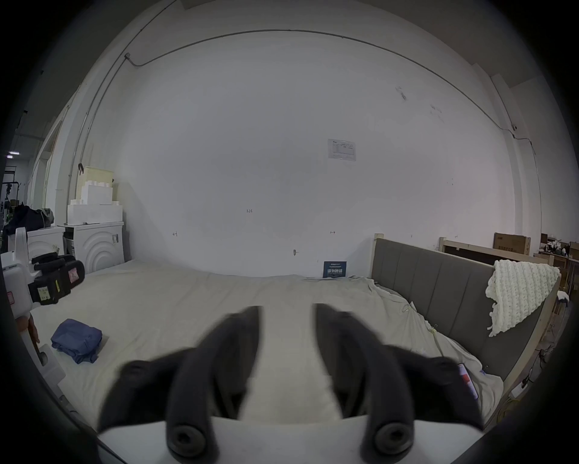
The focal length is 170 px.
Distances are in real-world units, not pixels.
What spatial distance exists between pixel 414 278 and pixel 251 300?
811 millimetres

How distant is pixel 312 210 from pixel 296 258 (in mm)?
366

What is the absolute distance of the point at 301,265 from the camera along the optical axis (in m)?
1.244

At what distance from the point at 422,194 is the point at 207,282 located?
1.835m

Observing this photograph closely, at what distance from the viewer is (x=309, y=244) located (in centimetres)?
123.5

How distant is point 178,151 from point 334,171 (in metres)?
1.313

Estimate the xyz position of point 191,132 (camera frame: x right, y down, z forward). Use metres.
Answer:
(-0.836, -0.851, 1.148)

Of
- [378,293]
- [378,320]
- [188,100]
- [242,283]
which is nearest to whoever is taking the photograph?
[378,320]

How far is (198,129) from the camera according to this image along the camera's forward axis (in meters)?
1.148

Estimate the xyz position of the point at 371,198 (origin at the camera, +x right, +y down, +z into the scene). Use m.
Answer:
(0.628, -0.267, 1.215)

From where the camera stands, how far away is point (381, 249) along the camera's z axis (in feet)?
3.468

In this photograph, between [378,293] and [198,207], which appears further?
[198,207]

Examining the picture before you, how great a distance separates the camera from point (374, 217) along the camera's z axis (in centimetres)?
122.8

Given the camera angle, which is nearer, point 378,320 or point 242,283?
point 378,320

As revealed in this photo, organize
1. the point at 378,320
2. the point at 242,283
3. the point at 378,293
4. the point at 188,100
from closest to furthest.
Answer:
the point at 378,320, the point at 378,293, the point at 242,283, the point at 188,100

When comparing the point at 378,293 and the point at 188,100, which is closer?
the point at 378,293

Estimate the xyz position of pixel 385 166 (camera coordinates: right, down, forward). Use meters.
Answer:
(0.784, -0.540, 1.194)

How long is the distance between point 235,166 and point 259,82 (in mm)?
856

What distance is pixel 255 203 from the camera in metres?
1.206

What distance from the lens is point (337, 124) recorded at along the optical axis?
45.75 inches

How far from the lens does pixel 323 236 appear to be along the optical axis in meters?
1.233

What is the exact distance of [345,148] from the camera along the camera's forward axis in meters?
1.181

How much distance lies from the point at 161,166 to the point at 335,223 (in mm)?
1552
